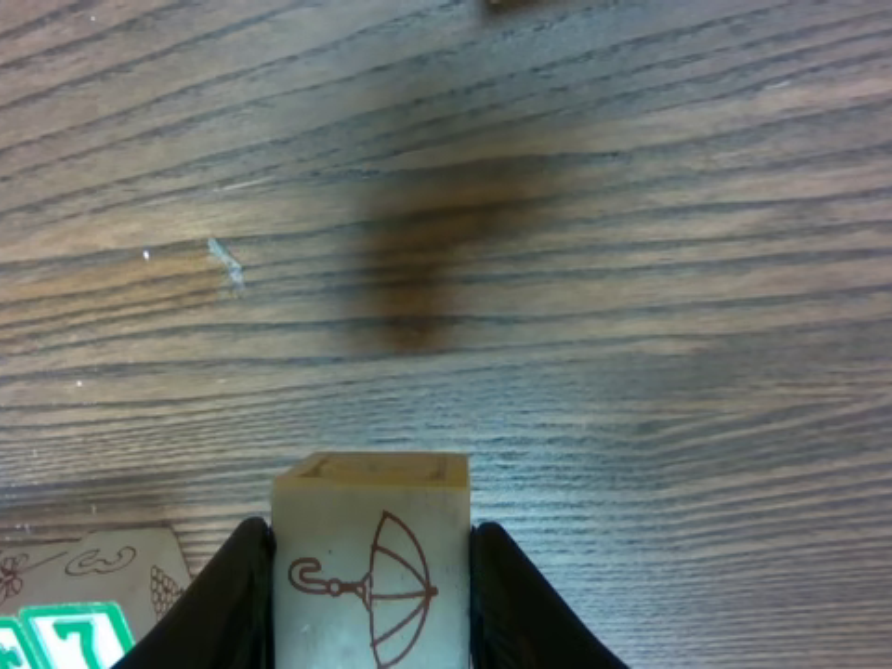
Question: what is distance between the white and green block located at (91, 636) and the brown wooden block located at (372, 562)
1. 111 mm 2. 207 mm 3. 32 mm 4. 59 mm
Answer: 1

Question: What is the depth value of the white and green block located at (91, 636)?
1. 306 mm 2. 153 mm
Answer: 2

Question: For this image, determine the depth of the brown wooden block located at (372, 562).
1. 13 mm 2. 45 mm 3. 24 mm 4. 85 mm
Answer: 4

